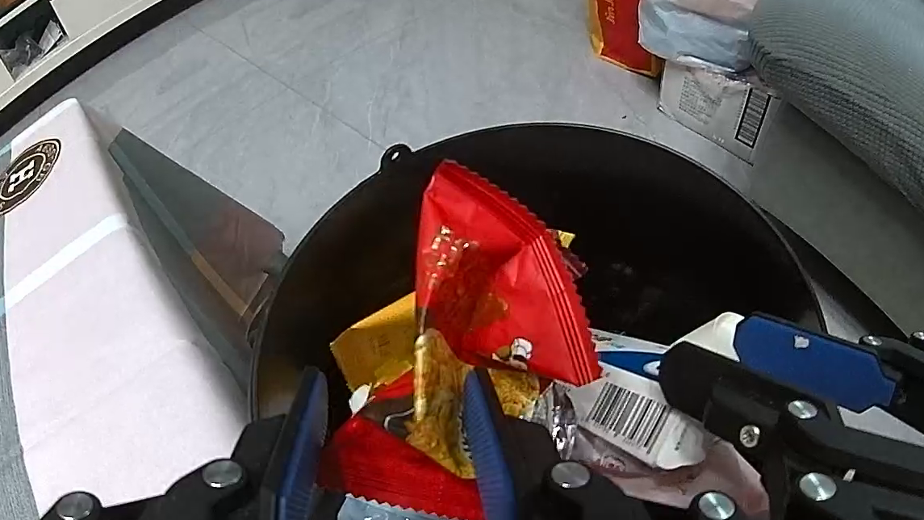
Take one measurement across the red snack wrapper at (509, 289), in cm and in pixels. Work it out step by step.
Physical span ≈ 3.9 cm
Edge pixels: (495, 366), (526, 208)
Apparent span = √((526 − 495)² + (366 − 208)²) = 161 px
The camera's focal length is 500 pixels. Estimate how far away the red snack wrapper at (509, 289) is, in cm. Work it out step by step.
Depth = focal length × physical span ÷ apparent span = 500 × 3.9 ÷ 161 = 12.1 cm
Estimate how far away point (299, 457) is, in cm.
8.6
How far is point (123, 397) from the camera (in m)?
0.18
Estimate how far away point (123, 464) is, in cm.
16.3
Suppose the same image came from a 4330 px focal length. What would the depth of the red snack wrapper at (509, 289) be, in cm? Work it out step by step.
Depth = focal length × physical span ÷ apparent span = 4330 × 3.9 ÷ 161 = 104.9 cm
